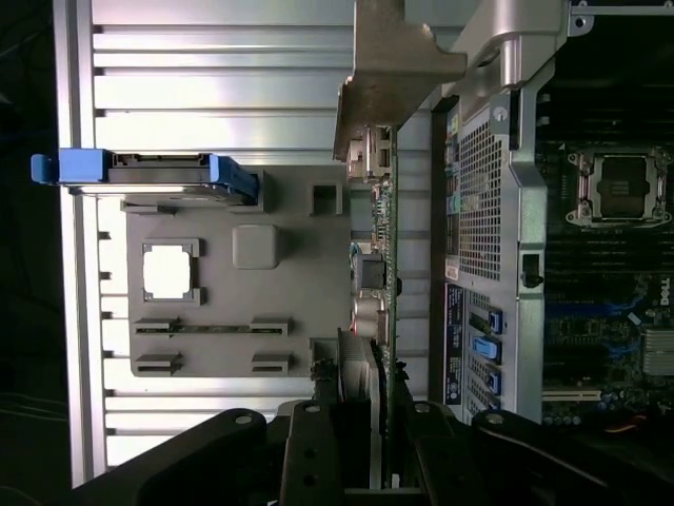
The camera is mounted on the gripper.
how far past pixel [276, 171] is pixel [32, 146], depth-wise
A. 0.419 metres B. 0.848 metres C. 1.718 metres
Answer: B
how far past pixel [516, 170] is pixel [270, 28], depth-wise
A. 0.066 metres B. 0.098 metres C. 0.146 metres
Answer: C
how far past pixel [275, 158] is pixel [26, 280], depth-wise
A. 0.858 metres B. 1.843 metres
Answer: A
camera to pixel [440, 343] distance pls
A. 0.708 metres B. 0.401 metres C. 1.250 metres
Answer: B
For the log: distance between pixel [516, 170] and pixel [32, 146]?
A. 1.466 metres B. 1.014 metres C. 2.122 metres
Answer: A
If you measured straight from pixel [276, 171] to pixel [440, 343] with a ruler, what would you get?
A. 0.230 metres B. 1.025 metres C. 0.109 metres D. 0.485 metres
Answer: A
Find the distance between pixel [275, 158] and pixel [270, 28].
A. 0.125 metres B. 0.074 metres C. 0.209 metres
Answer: A
